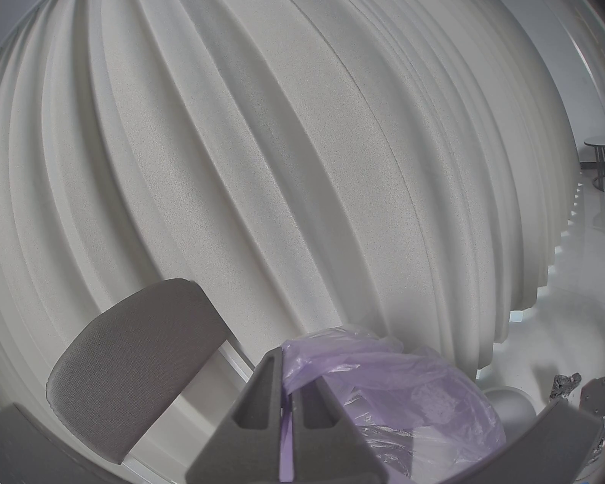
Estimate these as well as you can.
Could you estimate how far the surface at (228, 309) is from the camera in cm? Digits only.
40.5
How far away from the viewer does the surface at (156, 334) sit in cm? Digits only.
28.7
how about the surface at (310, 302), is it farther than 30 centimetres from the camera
yes
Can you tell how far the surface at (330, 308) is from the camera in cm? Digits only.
36.5
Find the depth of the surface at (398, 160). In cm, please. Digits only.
41.9
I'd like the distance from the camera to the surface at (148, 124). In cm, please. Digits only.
30.9
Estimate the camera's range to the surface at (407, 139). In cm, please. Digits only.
38.7
